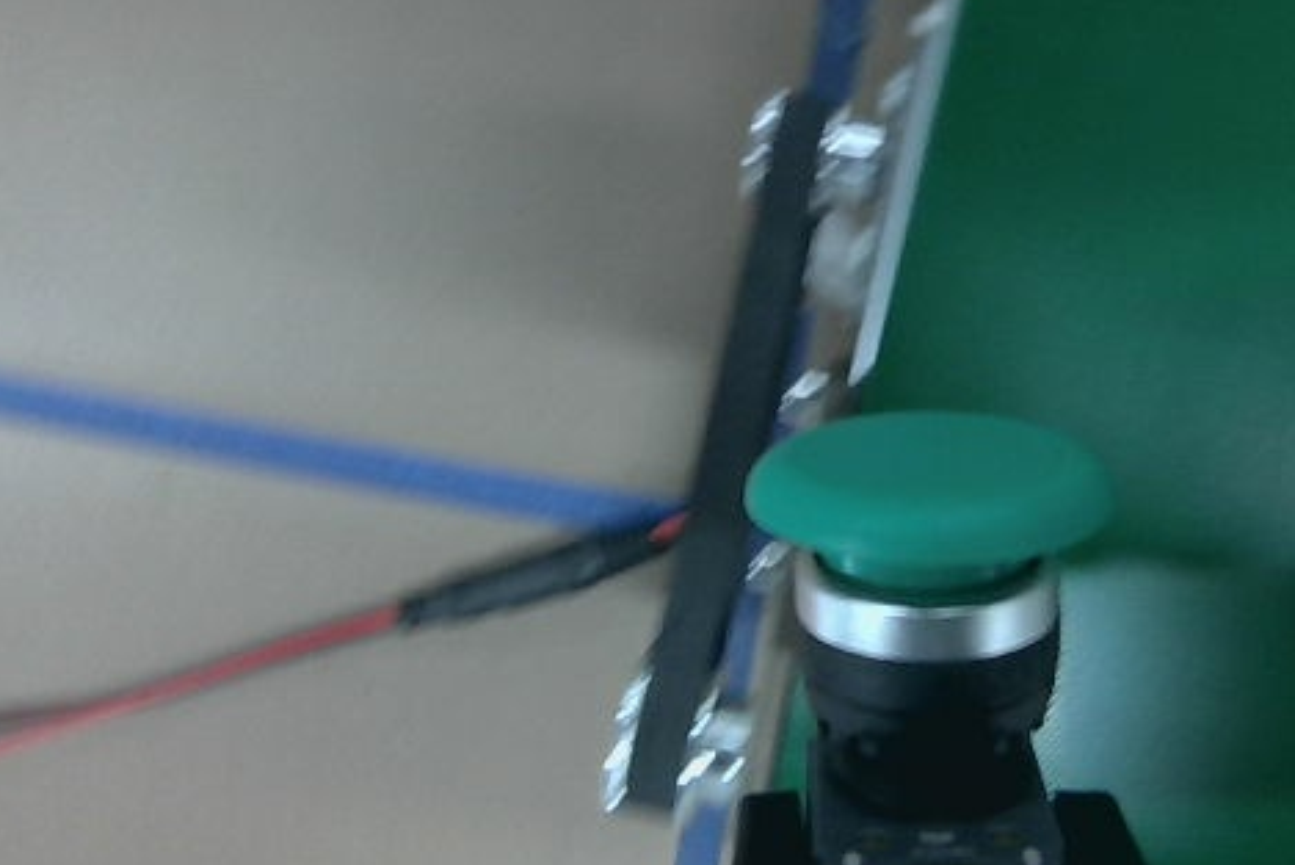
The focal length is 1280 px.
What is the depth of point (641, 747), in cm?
21.5
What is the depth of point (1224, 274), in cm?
19.2
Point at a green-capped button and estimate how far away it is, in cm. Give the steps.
Pixel: (912, 504)
Opposite edges: (746, 502), (1108, 502)
Span in the image = 1108 − 746 = 362 px
True span ≈ 4.2 cm
Distance = focal length × true span / span in the image = 1280 × 4.2 / 362 = 14.9 cm
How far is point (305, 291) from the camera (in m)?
0.276
